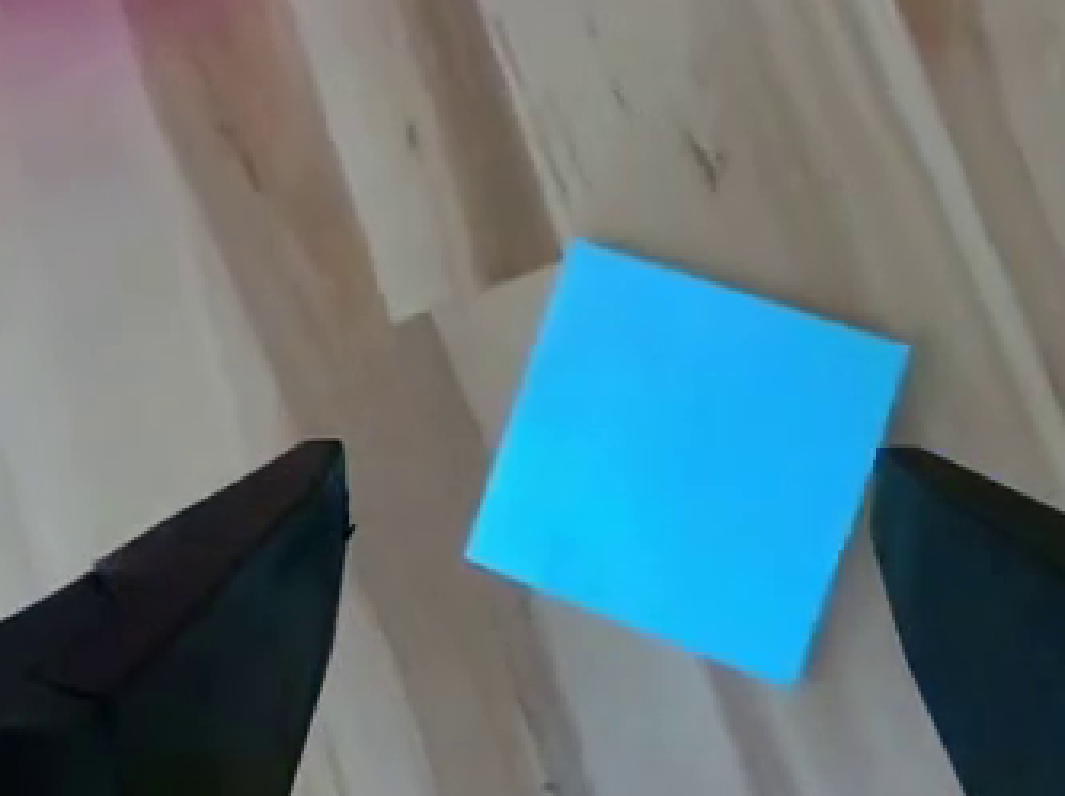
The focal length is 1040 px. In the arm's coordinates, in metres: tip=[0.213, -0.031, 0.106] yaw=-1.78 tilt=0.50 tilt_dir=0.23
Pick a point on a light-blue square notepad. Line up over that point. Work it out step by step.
Light-blue square notepad: pixel (705, 401)
Where the gripper would land: (710, 457)
Gap right in the image ≈ -0.002 m
Gap up in the image ≈ 0.012 m
Image right, in the arm's axes = (cos(yaw), sin(yaw)) = (cos(-1.78), sin(-1.78)) = (-0.208, -0.978)
Image up, in the arm's axes = (-sin(yaw), cos(yaw)) = (0.978, -0.208)
Move = gap right · image right + gap up · image up = -0.002 · (-0.208, -0.978) + 0.012 · (0.978, -0.208) = (0.012, -0.001) m
Goal = tip + move = (0.213, -0.031) + (0.012, -0.001) = (0.225, -0.032) m
Distance to move = √(0.012² + (-0.001)²) = 0.012 m
Lined up before the move (within 0.02 m)? 0.012 < 0.02, so yes
